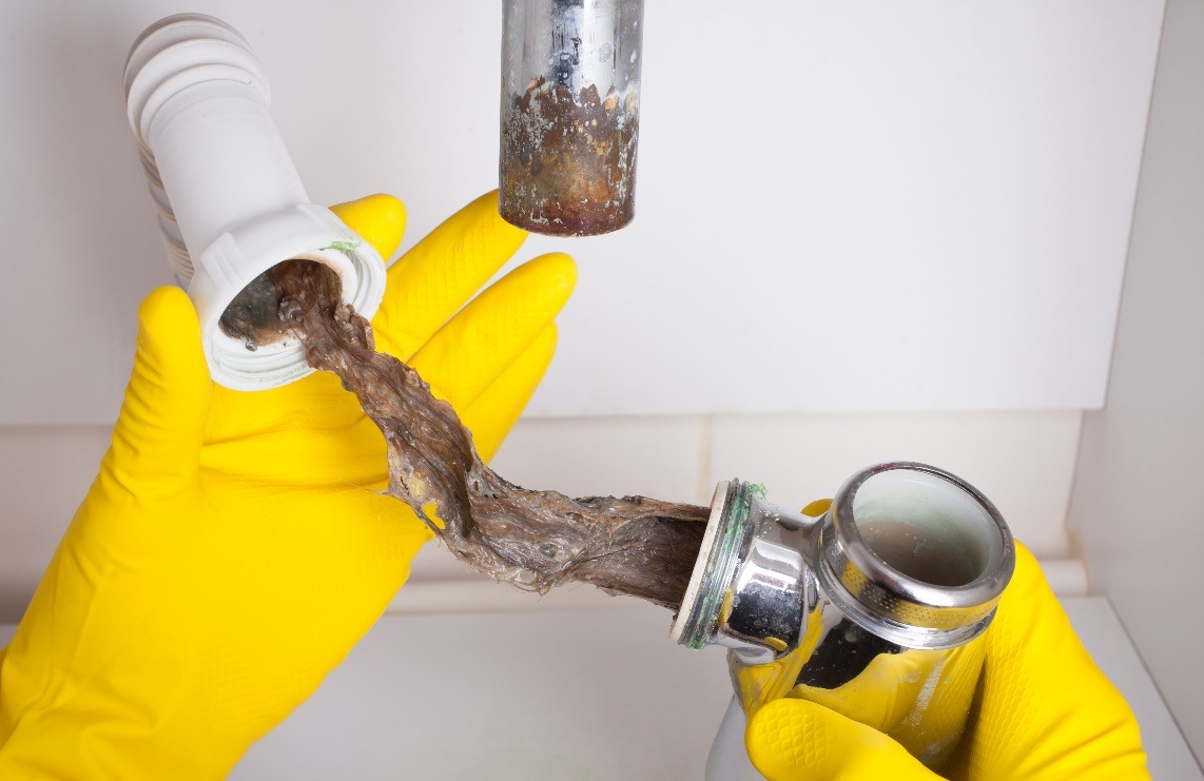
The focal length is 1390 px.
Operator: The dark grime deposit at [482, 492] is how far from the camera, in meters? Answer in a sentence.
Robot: The dark grime deposit at [482, 492] appears at a camera distance of 0.426 m.
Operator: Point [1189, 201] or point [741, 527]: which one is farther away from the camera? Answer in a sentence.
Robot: Of point [1189, 201] and point [741, 527], the one farther from the camera is point [1189, 201].
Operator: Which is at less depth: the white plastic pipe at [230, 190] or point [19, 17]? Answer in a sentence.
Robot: Out of the white plastic pipe at [230, 190] and point [19, 17], closest to the camera is the white plastic pipe at [230, 190].
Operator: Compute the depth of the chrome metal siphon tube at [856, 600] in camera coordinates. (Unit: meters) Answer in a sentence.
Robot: The chrome metal siphon tube at [856, 600] lies at roughly 0.378 m from the camera.
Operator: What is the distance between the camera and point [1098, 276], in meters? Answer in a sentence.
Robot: In this image, the depth of point [1098, 276] is roughly 0.579 m.
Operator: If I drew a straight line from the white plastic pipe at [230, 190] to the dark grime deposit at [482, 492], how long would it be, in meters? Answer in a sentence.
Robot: The dark grime deposit at [482, 492] lies at a distance from the white plastic pipe at [230, 190] of about 0.116 m.
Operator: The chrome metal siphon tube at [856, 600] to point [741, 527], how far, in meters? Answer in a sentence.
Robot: As the crow flies, the chrome metal siphon tube at [856, 600] to point [741, 527] is 0.039 m.
